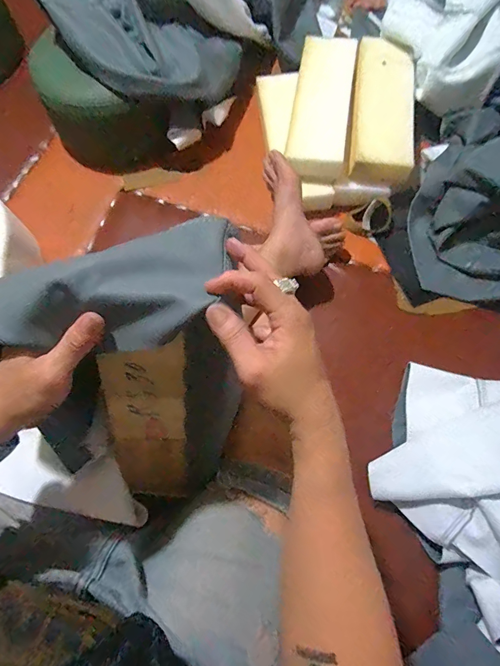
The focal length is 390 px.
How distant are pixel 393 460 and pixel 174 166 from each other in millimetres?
770

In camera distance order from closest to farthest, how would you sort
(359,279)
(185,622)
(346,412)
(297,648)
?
1. (297,648)
2. (185,622)
3. (346,412)
4. (359,279)

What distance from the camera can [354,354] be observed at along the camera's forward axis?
77.5cm

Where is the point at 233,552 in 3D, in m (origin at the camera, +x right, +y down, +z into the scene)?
(-0.019, 0.248, 0.440)

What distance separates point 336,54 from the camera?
87.6 centimetres

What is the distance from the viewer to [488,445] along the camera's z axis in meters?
0.600

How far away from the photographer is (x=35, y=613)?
1.146 feet

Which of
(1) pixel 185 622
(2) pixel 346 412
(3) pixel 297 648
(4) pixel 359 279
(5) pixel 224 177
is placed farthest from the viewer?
(5) pixel 224 177

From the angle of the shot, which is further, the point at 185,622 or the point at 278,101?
the point at 278,101

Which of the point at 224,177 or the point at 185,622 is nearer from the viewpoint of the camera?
the point at 185,622

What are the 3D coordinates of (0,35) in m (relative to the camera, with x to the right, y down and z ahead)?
(-0.684, -0.816, 1.070)

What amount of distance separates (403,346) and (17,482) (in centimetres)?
66.2

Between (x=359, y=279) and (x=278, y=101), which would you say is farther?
(x=278, y=101)

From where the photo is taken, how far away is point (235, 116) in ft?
3.101

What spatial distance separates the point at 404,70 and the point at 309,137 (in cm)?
24.7

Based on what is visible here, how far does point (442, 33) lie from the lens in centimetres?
78.8

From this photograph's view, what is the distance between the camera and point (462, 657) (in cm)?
52.8

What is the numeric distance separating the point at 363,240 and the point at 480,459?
1.550 feet

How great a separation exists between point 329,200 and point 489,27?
1.414 feet

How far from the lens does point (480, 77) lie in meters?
0.782

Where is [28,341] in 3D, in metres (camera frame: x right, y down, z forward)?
(-0.179, 0.007, 0.315)

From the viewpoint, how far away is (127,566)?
43.1 centimetres

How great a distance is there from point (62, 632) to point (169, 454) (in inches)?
7.50
